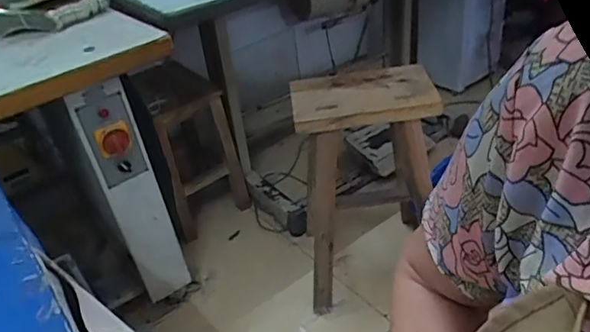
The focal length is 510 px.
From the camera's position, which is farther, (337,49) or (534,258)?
(337,49)

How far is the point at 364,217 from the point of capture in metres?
1.548

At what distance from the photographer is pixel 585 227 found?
9.03 inches

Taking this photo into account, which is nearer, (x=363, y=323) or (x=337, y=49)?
(x=363, y=323)

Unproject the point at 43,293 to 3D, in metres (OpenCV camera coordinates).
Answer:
(-0.275, 0.139, 0.554)

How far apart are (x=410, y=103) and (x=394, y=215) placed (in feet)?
1.878

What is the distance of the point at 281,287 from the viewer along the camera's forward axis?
1.393m

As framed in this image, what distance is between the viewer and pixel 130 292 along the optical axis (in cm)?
133.7

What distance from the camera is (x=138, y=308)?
1334 mm

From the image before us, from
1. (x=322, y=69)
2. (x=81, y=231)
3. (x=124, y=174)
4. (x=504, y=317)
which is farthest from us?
(x=322, y=69)

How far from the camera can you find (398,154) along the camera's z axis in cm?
139.5

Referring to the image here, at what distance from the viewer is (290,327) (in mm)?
1341

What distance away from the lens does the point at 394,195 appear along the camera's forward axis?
1300 mm

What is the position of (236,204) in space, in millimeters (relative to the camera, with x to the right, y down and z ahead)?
(-201, 133, 1735)

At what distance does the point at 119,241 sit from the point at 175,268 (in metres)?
0.216

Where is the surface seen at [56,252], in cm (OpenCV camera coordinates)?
(-68.7, 24.9, 146.5)

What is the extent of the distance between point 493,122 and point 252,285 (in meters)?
1.212

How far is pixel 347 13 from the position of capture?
186.8cm

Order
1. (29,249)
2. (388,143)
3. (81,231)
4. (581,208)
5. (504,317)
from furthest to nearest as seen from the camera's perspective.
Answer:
(388,143) → (81,231) → (29,249) → (504,317) → (581,208)

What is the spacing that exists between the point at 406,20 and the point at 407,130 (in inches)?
35.90

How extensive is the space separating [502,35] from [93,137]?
1.688 meters

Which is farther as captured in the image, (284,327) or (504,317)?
(284,327)

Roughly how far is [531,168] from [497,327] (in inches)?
3.39
